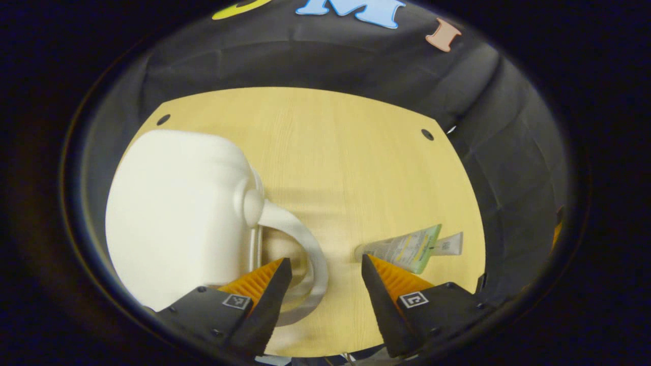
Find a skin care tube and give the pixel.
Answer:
[412, 246]

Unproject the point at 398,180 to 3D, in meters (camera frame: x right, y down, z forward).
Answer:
(0.155, -0.016, 0.316)

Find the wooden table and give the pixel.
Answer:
(346, 152)

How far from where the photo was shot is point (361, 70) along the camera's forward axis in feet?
1.575

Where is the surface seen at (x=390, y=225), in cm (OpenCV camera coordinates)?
(11.6, 7.7, 26.3)

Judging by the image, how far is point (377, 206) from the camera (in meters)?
0.278

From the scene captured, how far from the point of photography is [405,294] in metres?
0.067

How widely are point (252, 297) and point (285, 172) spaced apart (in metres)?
0.230

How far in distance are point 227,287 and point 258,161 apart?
241 mm

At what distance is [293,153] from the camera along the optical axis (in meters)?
0.293

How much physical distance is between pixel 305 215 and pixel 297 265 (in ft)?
0.291

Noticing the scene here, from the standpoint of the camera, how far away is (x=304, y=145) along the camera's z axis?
1.006 ft

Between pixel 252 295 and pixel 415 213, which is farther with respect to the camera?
pixel 415 213

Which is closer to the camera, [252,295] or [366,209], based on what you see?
[252,295]

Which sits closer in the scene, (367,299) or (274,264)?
(274,264)

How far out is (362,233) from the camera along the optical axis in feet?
0.815

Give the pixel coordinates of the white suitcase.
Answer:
(177, 218)

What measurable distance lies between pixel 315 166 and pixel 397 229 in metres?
0.198

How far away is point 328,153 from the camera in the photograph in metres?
0.308

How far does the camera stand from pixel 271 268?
0.370 feet
